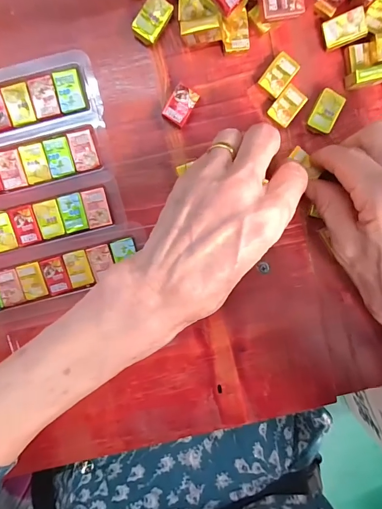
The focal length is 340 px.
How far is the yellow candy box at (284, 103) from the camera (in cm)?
22.6
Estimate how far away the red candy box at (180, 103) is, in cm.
22.5
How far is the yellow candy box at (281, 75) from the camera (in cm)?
22.3
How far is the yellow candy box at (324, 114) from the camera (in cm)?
22.7
